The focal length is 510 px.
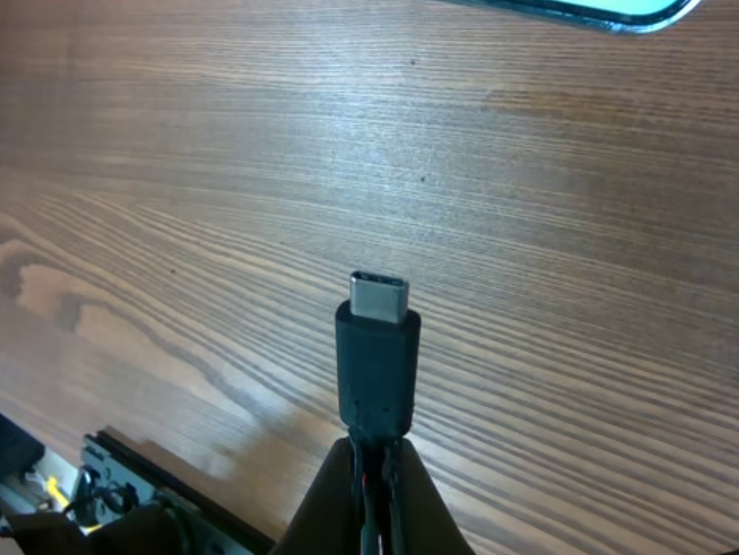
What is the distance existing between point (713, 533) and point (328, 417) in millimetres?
243

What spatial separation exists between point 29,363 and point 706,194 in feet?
2.214

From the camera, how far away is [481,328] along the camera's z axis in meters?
0.322

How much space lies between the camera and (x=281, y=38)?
40.3 cm

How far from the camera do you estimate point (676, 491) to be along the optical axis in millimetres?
269

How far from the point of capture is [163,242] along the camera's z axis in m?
0.473

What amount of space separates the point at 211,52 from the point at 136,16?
0.119 metres

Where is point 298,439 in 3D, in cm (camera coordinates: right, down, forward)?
(-5.5, 12.5, 39.6)

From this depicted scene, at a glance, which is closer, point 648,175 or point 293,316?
point 648,175

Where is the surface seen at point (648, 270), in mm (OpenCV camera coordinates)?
(152, -4, 275)

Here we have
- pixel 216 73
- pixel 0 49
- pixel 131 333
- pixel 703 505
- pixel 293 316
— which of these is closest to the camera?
pixel 703 505

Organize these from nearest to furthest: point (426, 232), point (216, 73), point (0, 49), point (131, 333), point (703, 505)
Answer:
point (703, 505) → point (426, 232) → point (216, 73) → point (131, 333) → point (0, 49)

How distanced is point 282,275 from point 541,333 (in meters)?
0.200

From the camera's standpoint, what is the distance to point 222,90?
43.4cm

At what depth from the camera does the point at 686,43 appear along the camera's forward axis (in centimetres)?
26.5

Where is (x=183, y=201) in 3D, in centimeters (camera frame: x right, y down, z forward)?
(-16.6, -6.8, 45.7)

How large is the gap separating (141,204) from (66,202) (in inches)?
4.96

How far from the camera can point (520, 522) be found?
311mm

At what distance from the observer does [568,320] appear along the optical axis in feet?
0.971

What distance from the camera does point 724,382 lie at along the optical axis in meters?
0.258

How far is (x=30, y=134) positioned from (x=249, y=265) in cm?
37.1

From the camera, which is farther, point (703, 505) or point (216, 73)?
point (216, 73)
